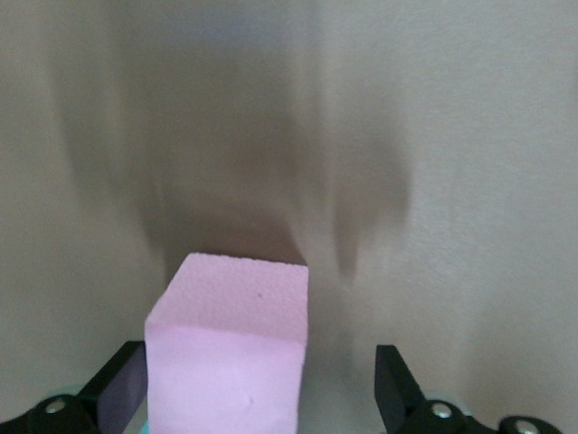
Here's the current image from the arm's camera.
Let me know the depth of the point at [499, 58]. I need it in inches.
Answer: 5.9 in
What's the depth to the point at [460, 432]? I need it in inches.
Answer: 3.8 in
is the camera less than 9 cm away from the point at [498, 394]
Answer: no
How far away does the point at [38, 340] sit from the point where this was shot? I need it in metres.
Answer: 0.225 m
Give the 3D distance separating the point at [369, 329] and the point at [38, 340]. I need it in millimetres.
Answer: 190 mm
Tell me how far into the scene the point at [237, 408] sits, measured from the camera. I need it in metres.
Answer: 0.138 m
